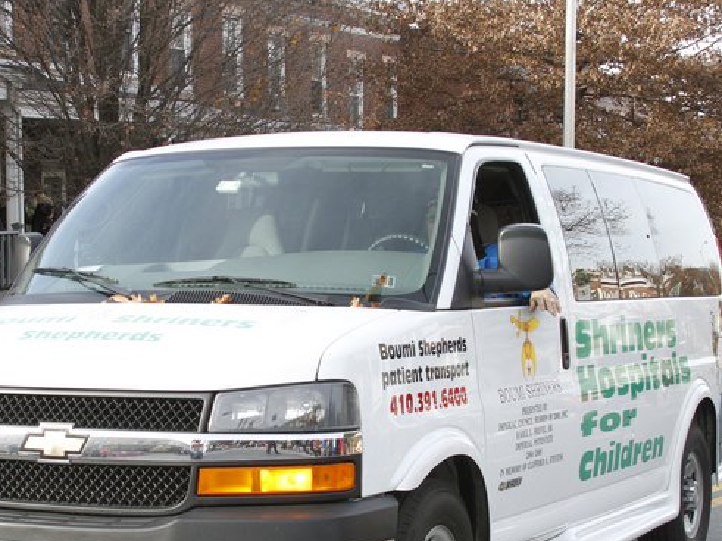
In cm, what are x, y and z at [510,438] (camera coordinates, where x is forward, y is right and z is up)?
(602, 64, -71)

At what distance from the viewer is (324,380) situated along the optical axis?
4.91 m

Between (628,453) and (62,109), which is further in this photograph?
(62,109)

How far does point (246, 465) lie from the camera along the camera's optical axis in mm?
4860

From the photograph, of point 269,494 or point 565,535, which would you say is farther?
point 565,535

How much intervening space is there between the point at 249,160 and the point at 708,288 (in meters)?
3.87

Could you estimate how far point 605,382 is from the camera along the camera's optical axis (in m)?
7.06

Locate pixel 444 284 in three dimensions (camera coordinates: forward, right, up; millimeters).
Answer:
(5747, 338, -57)

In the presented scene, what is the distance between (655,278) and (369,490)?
3498mm

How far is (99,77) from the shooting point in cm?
1760

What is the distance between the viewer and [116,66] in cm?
1769

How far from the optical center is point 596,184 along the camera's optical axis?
753 cm

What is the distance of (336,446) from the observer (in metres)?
4.90

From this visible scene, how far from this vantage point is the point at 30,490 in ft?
16.7

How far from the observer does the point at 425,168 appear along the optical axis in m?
6.19

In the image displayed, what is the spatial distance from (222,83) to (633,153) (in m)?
10.0

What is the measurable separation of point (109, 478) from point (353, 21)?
60.9ft

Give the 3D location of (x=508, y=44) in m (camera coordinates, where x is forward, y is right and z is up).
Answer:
(26.16, 2.67, 4.10)

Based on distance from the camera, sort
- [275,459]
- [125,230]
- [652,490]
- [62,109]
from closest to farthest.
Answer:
[275,459], [125,230], [652,490], [62,109]

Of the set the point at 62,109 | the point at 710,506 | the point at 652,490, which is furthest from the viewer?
the point at 62,109

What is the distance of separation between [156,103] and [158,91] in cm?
19

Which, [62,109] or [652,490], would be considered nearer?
[652,490]

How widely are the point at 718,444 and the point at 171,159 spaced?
166 inches
